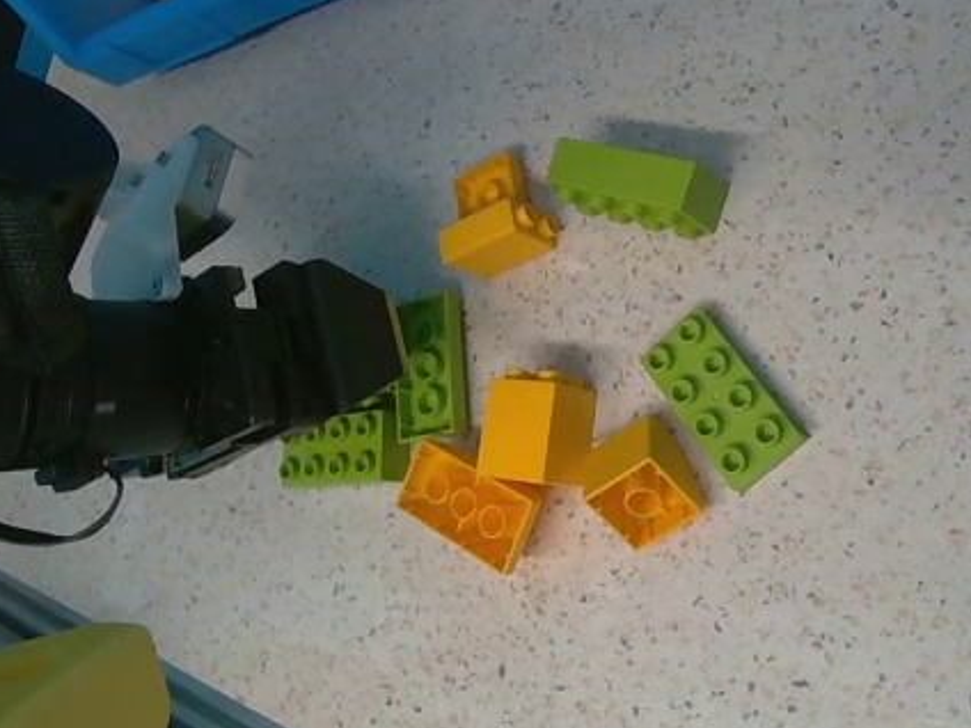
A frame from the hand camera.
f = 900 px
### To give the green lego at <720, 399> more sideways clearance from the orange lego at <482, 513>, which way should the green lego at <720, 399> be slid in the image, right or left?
right

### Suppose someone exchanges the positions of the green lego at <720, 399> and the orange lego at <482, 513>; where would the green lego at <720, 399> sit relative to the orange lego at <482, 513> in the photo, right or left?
left

